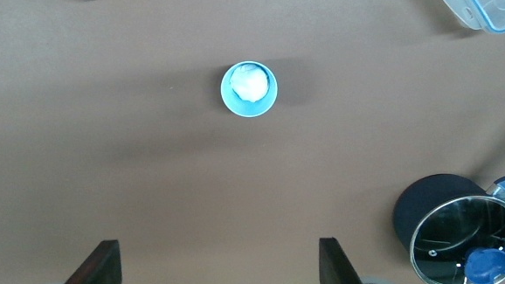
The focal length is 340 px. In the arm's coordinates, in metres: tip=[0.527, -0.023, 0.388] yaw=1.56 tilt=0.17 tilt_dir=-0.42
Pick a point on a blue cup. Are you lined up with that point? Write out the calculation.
Blue cup: at (245, 109)
Spot straight below the gripper: (249, 94)
Error right in the image ≈ -0.006 m
Error up in the image ≈ -0.021 m
Image right, in the arm's axes = (cos(yaw), sin(yaw)) = (cos(1.56), sin(1.56)) = (0.011, 1.000)
Image up, in the arm's axes = (-sin(yaw), cos(yaw)) = (-1.000, 0.011)
Move = error right × image right + error up × image up = -0.006 × (0.011, 1.000) + (-0.021) × (-1.000, 0.011) = (0.021, -0.006) m
Target = tip + move = (0.527, -0.023) + (0.021, -0.006) = (0.548, -0.029) m
Length of the move = √(0.021² + (-0.006)²) = 0.022 m
Lined up (within 0.02 m)? 0.022 ≥ 0.02, so no
